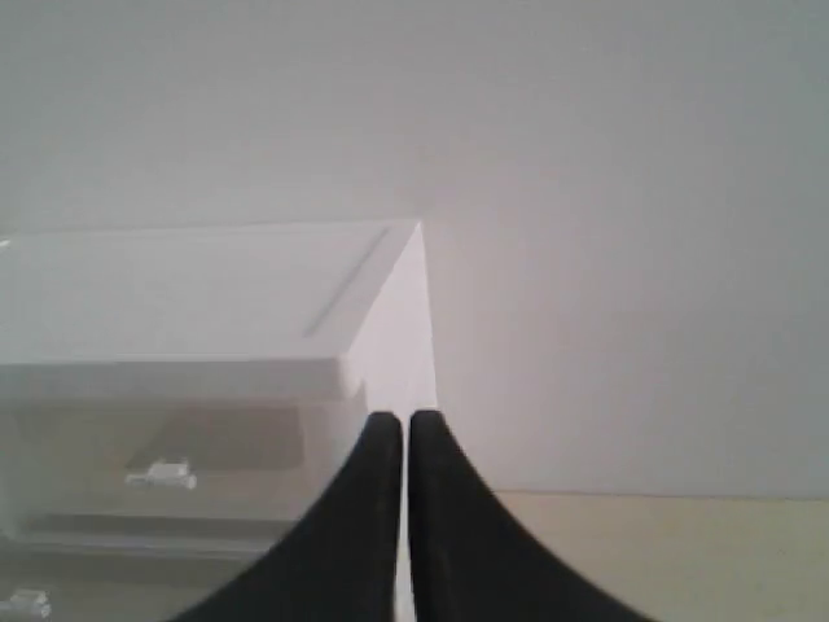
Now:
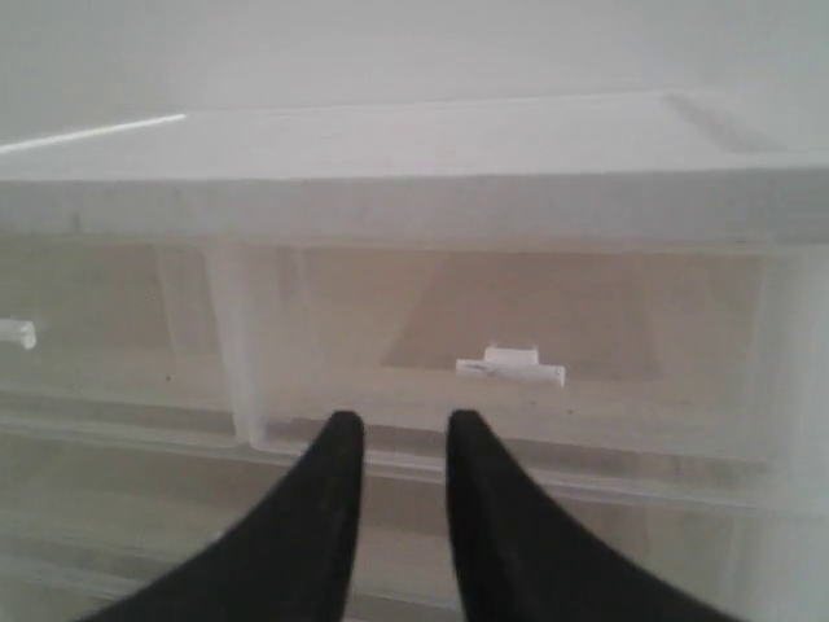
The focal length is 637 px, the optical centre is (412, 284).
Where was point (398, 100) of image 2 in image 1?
[199, 227]
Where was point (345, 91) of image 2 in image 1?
[155, 219]
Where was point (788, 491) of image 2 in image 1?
hidden
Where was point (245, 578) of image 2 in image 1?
on the gripper
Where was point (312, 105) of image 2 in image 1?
[130, 230]
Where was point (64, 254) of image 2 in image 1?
out of view
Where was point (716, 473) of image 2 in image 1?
hidden
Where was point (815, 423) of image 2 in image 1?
hidden
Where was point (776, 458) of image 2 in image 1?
hidden
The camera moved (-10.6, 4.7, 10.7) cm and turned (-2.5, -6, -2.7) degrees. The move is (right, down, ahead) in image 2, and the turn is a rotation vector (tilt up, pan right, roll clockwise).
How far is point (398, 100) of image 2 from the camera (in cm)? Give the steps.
Match in image 1: (199, 227)
Lens distortion: small
Corrected for the turn = (199, 227) rotated by (2.5, 6, 2.7) degrees = (273, 193)
Parallax in x = 273 - 398 = -125 px
Pixels from centre = 273 - 412 = -139 px
Depth = (focal length * move right - pixels from centre * move ahead) / parallax = (637 * (-10.6) - (-139) * 10.7) / (-125) = (-6752.2 - (-1487.3)) / (-125) = -5264.9 / (-125) = 42.1 cm
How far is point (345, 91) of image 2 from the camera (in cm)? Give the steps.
Match in image 1: (155, 219)
Lens distortion: small
Corrected for the turn = (155, 219) rotated by (2.5, 6, 2.7) degrees = (232, 183)
Parallax in x = 232 - 345 = -113 px
Pixels from centre = 232 - 412 = -180 px
Depth = (focal length * move right - pixels from centre * move ahead) / parallax = (637 * (-10.6) - (-180) * 10.7) / (-113) = (-6752.2 - (-1926)) / (-113) = -4826.2 / (-113) = 42.7 cm
